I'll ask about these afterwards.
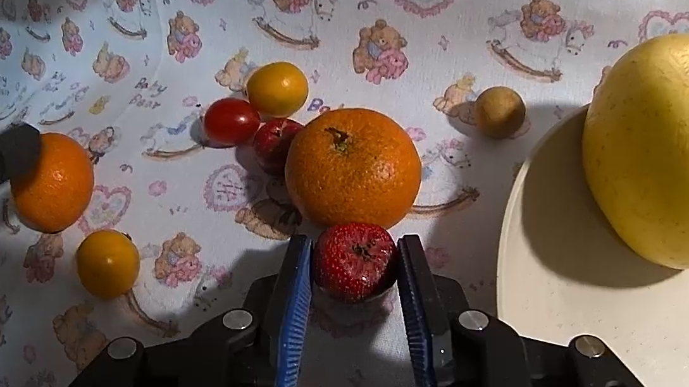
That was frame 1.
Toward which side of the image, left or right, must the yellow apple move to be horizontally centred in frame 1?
left
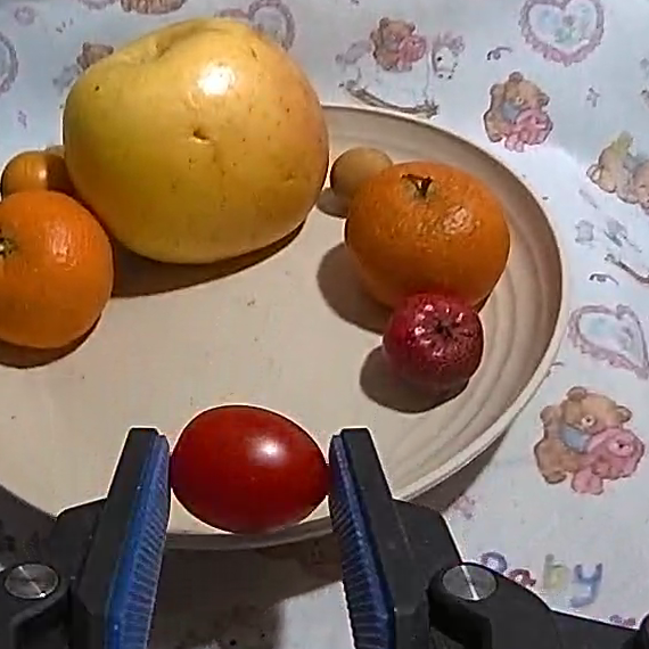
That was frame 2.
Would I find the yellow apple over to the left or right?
left
